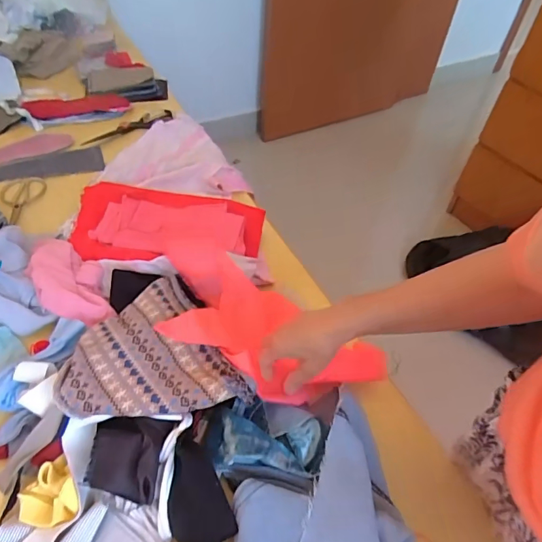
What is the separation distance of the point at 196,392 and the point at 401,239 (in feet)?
7.238

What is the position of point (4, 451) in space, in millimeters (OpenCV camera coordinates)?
(-334, 227, 494)

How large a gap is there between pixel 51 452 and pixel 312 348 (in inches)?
13.03

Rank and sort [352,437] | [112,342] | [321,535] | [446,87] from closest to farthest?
1. [321,535]
2. [352,437]
3. [112,342]
4. [446,87]

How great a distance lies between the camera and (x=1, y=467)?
0.475 meters

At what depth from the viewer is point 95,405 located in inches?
18.55

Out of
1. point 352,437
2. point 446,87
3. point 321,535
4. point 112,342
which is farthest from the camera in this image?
point 446,87

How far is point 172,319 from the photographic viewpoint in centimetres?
56.4

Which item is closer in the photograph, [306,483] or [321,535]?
[321,535]

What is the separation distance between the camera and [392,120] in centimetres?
199.9

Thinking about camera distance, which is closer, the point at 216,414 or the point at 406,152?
the point at 216,414

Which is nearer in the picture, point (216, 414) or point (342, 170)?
point (216, 414)

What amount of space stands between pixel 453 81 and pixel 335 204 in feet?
2.316

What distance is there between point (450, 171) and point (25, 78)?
2035mm

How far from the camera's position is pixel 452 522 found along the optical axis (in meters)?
0.531

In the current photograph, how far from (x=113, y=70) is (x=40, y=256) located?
59.8cm

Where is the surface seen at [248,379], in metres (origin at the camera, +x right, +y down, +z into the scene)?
(-0.030, 0.129, 0.507)

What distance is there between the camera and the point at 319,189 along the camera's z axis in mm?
2116

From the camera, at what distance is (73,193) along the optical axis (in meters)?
0.825

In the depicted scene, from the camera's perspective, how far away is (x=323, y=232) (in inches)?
88.22

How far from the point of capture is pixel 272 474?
49.6 cm

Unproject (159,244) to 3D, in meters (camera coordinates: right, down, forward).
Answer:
(-0.185, -0.043, 0.687)

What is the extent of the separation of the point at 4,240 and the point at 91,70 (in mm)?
622
